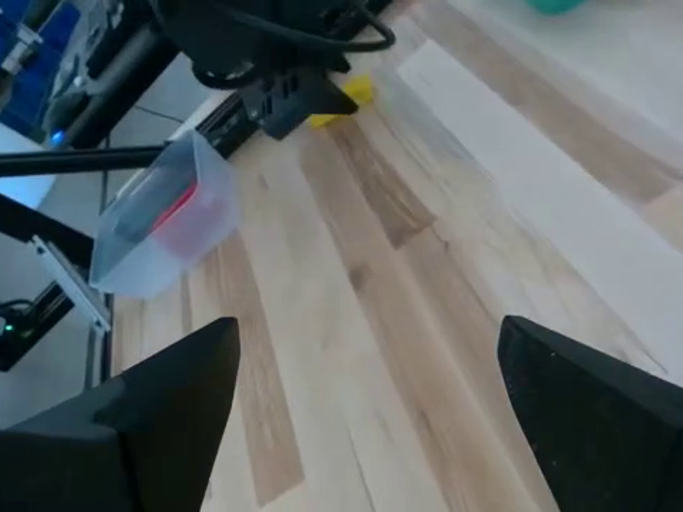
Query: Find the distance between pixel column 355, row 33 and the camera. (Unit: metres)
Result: 0.531 m
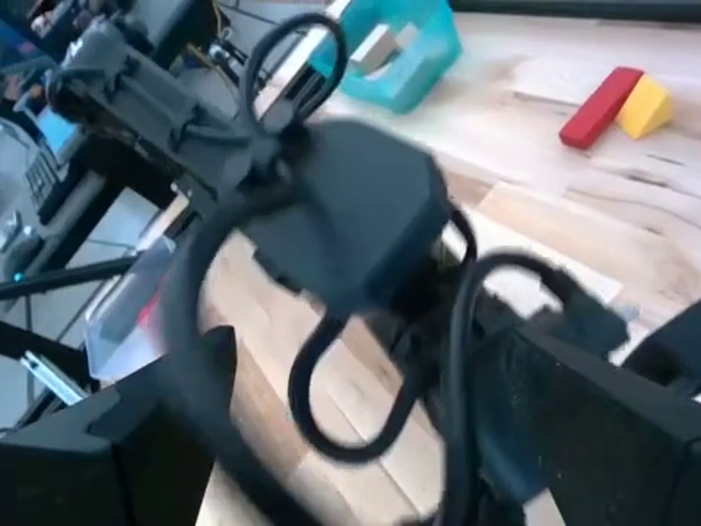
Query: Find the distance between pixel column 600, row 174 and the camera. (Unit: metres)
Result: 0.395 m
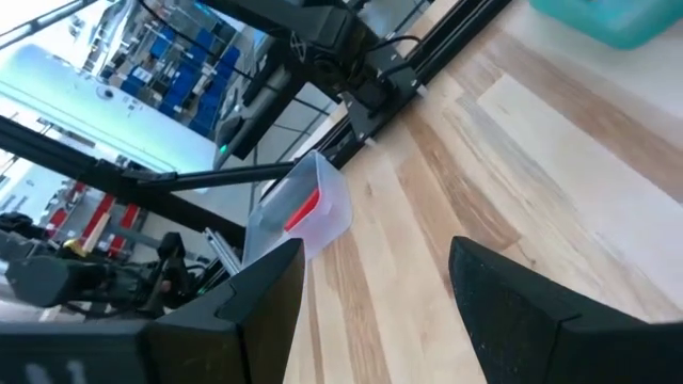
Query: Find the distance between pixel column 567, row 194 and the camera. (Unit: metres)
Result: 0.281 m
